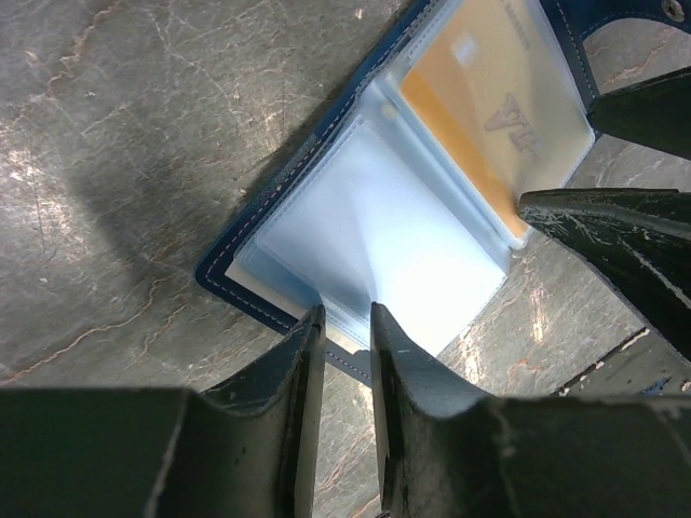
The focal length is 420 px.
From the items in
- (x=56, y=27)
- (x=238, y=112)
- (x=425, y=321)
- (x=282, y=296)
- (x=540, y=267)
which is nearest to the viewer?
(x=56, y=27)

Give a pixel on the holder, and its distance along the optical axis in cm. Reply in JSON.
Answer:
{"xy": [378, 227], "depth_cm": 14.3}

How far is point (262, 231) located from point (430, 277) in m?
0.07

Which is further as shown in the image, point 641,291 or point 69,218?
point 641,291

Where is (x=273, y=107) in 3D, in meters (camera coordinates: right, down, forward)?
(-0.023, -0.045, 0.124)

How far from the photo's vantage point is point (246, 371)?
0.287 ft

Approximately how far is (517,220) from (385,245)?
6.0 centimetres

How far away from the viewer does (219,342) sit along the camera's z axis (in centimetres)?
14.1

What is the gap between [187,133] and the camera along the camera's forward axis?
116 millimetres

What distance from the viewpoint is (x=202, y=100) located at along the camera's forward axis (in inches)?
4.53

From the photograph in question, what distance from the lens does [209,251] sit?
129mm

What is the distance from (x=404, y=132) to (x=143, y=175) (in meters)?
0.08

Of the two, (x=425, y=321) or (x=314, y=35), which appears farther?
(x=425, y=321)

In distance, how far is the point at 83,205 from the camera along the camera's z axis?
111mm

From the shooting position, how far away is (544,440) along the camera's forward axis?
0.03m

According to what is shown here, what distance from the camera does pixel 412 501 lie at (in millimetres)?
63

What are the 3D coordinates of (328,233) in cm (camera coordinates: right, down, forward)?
(-0.7, -0.9, 13.7)

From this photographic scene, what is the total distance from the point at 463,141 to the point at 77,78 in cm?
11.5
